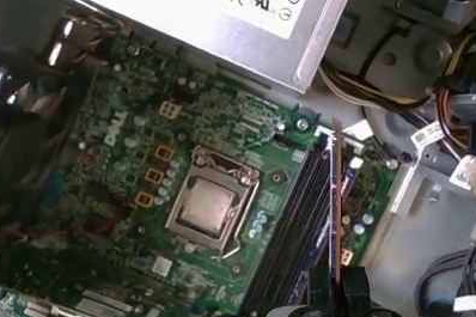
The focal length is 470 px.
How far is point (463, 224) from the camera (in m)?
0.375
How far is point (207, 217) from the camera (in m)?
0.343
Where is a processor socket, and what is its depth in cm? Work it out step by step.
Location: (211, 206)
Edges: (195, 243), (229, 159)
Apparent size = sqrt((229 - 195)**2 + (243 - 159)**2) = 91 px
True size ~ 6.7 cm
Distance = focal length * true size / apparent size = 470 * 6.7 / 91 = 34.6 cm
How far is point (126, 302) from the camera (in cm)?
30.7
